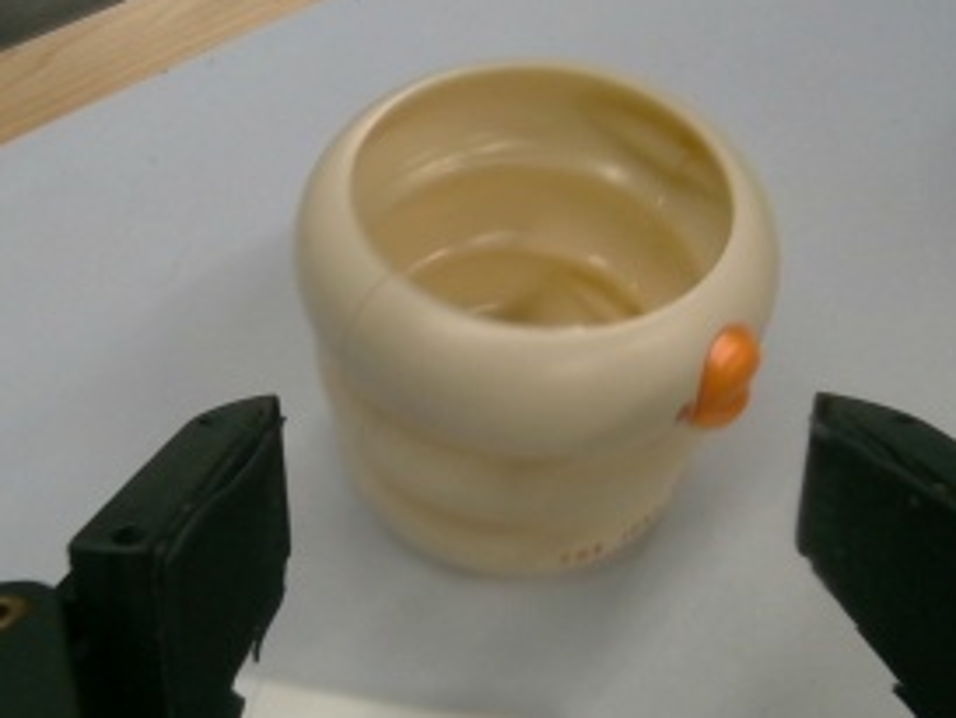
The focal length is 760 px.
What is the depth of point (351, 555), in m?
0.215
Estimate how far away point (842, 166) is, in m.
0.310
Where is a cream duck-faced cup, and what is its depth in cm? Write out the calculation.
Pixel: (537, 236)
Edges: (537, 64), (537, 572)
Size in pixels = 572 − 64 = 508 px
Real size ≈ 12.3 cm
Distance = focal length × real size / size in pixels = 760 × 12.3 / 508 = 18.4 cm
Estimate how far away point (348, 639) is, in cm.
20.3
